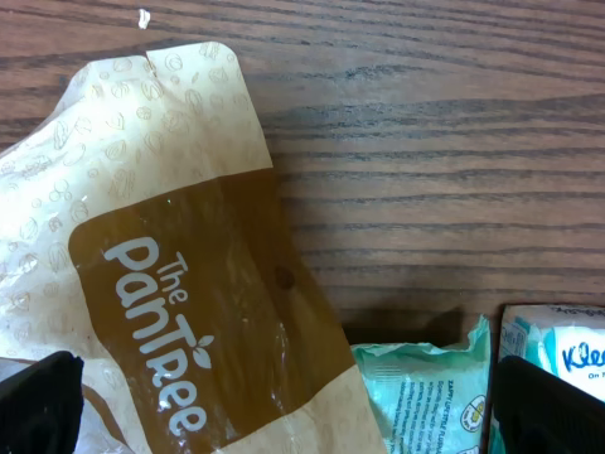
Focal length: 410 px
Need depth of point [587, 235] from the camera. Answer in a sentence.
Along the camera's viewing axis, point [587, 235] is 158mm out.

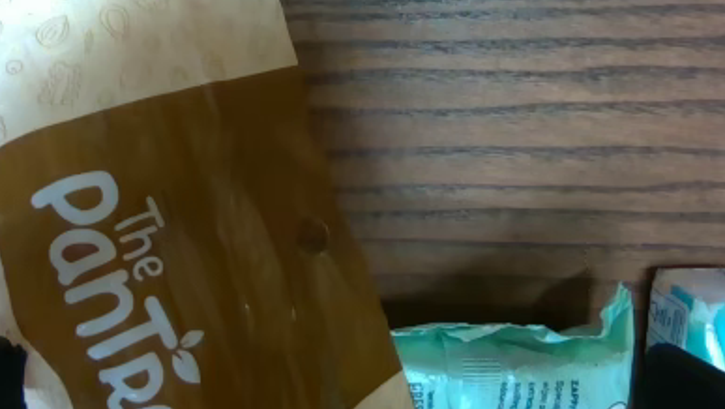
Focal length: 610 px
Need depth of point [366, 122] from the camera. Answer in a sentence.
Along the camera's viewing axis, point [366, 122] is 151mm out.

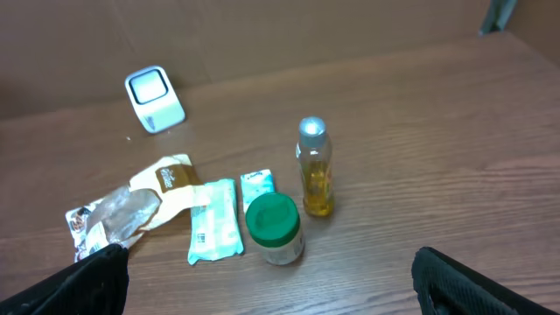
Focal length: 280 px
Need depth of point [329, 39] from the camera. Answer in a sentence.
Along the camera's viewing axis, point [329, 39] is 651mm out.

